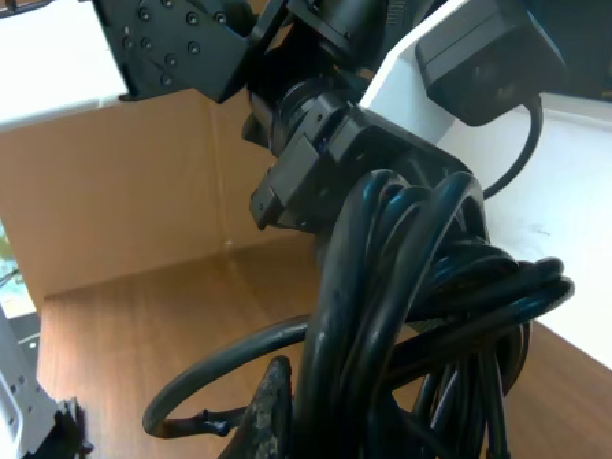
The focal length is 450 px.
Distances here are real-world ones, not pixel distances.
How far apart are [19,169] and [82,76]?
723 mm

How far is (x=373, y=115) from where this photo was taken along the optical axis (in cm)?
17.3

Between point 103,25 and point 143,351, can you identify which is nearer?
point 103,25

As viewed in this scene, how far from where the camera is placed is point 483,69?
172 millimetres

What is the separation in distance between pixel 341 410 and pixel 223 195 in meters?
0.974

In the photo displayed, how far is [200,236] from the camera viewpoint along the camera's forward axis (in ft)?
3.404

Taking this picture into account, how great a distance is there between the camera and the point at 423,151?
176mm

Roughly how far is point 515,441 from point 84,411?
1.992 feet

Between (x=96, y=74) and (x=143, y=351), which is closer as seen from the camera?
(x=96, y=74)

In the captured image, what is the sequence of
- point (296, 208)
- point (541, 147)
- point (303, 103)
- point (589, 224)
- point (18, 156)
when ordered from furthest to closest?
point (18, 156) → point (541, 147) → point (589, 224) → point (303, 103) → point (296, 208)

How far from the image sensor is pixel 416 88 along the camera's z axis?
19.8cm

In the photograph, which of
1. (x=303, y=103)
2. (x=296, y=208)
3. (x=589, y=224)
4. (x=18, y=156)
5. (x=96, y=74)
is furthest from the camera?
(x=18, y=156)

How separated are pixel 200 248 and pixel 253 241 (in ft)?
0.426

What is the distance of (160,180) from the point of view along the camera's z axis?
37.39 inches

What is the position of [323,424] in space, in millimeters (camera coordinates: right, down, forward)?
(3, 30, 69)

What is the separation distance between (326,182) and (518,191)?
698 millimetres

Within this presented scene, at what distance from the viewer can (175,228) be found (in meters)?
1.007

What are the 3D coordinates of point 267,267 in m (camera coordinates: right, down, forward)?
(-0.084, 0.086, 1.012)

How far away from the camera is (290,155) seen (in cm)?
18.5

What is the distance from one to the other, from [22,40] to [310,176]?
7.16 inches

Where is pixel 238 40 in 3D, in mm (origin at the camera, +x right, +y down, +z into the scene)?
(-33, -95, 224)

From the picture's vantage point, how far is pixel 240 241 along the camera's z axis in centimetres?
108.6

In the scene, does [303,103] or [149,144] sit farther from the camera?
[149,144]
